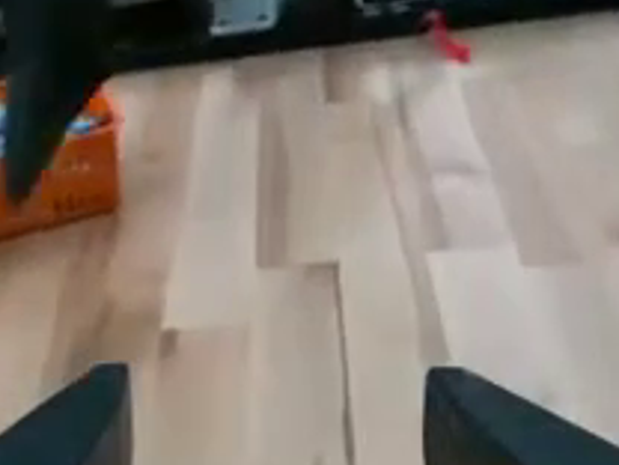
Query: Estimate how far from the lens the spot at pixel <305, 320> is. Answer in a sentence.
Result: The distance from the camera to the spot at pixel <305, 320> is 18.0 inches.
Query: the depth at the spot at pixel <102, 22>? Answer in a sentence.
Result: The spot at pixel <102, 22> has a depth from the camera of 14.2 inches.
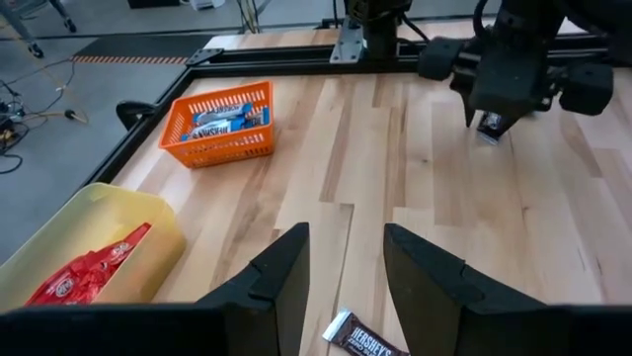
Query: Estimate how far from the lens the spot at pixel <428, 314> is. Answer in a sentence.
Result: The distance from the camera to the spot at pixel <428, 314> is 2.9 inches.
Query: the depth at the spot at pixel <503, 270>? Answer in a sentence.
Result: The spot at pixel <503, 270> has a depth from the camera of 11.6 inches.
